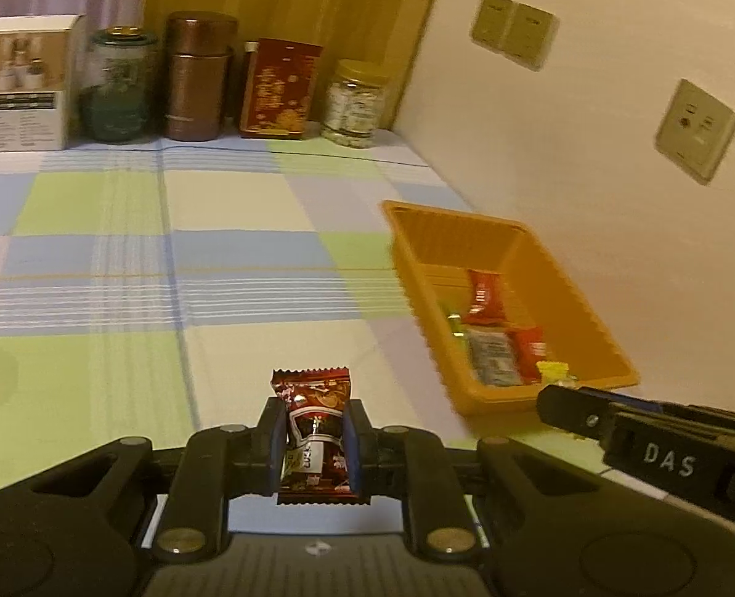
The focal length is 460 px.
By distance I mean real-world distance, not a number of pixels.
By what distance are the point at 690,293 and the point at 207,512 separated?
0.531 m

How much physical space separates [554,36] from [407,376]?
0.514 m

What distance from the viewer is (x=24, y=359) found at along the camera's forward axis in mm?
292

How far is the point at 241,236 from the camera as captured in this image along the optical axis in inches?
19.81

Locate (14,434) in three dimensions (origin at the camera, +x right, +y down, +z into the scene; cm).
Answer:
(-24.6, 9.8, 24.5)

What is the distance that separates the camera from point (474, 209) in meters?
0.733

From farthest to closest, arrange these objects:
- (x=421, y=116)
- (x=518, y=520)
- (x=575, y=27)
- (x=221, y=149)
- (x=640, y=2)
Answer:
(x=421, y=116), (x=221, y=149), (x=575, y=27), (x=640, y=2), (x=518, y=520)

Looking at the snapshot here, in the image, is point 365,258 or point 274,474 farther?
point 365,258

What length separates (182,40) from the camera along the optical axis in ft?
1.814

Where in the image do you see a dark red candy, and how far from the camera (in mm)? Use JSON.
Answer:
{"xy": [313, 418], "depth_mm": 149}

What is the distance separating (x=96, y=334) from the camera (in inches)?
13.34

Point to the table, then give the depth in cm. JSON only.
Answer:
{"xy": [95, 289], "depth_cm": 37.5}

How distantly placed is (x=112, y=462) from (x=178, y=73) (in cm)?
66.1

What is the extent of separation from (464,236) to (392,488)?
1.603ft

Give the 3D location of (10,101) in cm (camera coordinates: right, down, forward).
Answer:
(-47.8, -27.4, 44.7)

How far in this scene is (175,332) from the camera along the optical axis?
14.66 inches

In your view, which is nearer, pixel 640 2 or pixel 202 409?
pixel 202 409

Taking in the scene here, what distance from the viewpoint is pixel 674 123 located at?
41.1cm

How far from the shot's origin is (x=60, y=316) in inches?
13.22
